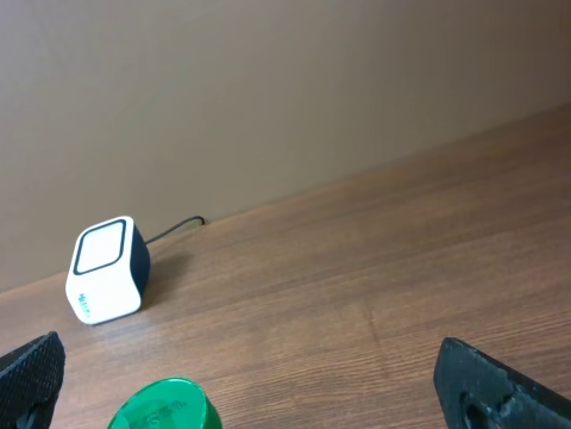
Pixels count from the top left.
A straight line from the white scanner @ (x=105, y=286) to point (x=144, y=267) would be 69 millimeters long.
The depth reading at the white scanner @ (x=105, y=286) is 448 millimeters.
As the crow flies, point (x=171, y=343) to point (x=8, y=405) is 350 millimeters.
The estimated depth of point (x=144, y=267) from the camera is 511 millimeters.
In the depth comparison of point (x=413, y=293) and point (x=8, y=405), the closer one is point (x=8, y=405).
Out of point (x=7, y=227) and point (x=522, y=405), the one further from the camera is point (x=7, y=227).
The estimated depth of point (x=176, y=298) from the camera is 471 millimeters.
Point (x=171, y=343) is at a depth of 398 millimeters.
